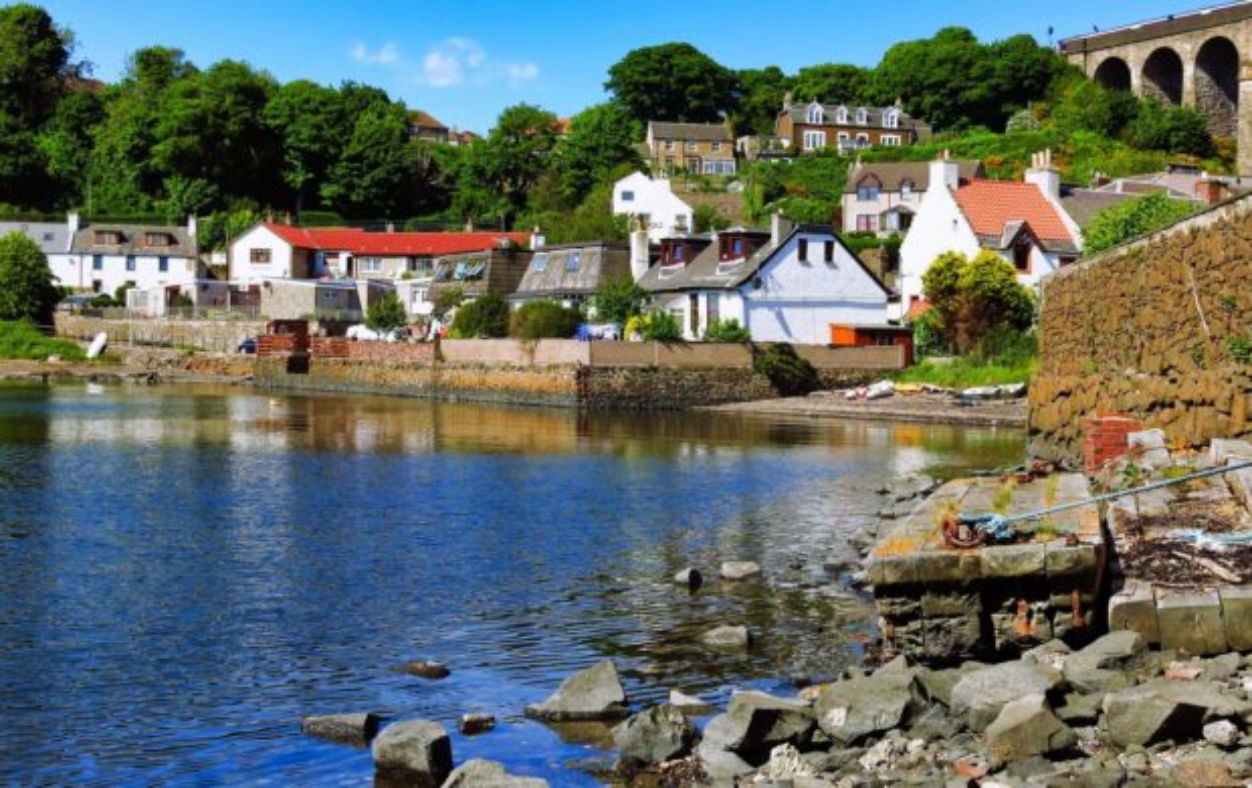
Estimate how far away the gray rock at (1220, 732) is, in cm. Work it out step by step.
Edge pixels: (1202, 734), (1243, 734)
Actual size ≈ 26.9 cm
Size in the image = 1243 - 1202 = 41 px
Focal length ≈ 1450 px
Distance = focal length * actual size / size in the image = 1450 * 26.9 / 41 = 951.3 cm
